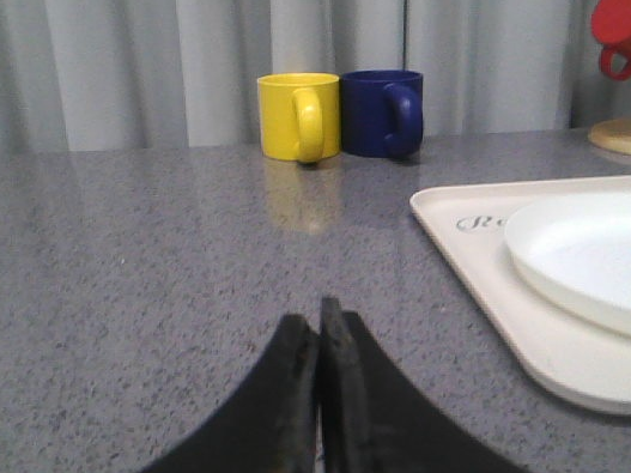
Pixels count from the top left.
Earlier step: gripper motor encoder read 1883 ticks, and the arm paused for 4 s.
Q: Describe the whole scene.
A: A speckled dark grey countertop fills most of the view, with mugs standing at the back against a pale panelled surface. A pale tray holding a white dish sits on the right, and something red is partly visible in the top right corner. Dark gripper tips point in from the bottom edge.
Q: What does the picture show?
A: It shows a speckled countertop with mugs at the back, a pale tray with a white dish on the right, and dark gripper tips at the bottom.
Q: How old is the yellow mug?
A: Can't tell from the photo.
Q: How far apart are pixel (64, 24) and the tray at (477, 244) in real space, point to point? Answer in mm.
A: 496 millimetres
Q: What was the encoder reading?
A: The encoder read 1883 ticks.
